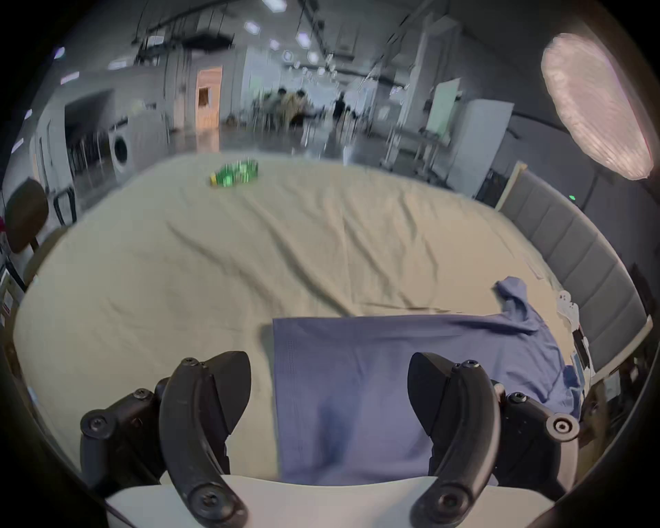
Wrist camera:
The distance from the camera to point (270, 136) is 307.8 cm.
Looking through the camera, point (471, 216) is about 62.7 cm away.
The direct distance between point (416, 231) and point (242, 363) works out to 44.4 cm.
